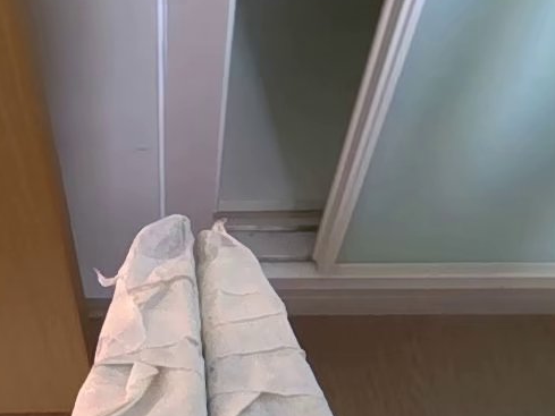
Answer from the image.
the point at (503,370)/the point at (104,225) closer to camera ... point at (104,225)
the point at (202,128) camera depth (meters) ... 0.620
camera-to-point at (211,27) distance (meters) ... 0.538
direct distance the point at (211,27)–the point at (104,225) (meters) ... 0.231
